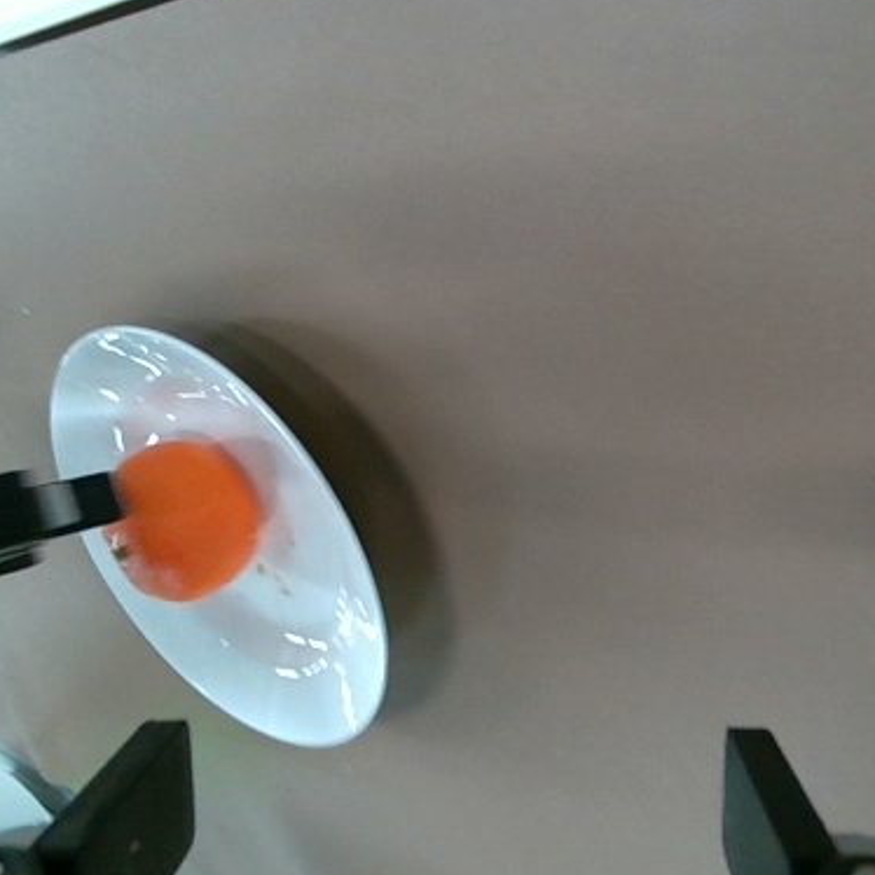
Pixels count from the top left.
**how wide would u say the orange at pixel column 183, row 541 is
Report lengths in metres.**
0.064 m, roughly.

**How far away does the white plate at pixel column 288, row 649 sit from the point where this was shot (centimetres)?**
Approximately 45.6 cm.

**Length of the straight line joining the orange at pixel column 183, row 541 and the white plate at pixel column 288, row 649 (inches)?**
I get 3.7 in.

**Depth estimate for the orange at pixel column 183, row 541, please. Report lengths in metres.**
It's roughly 0.393 m from the lens.

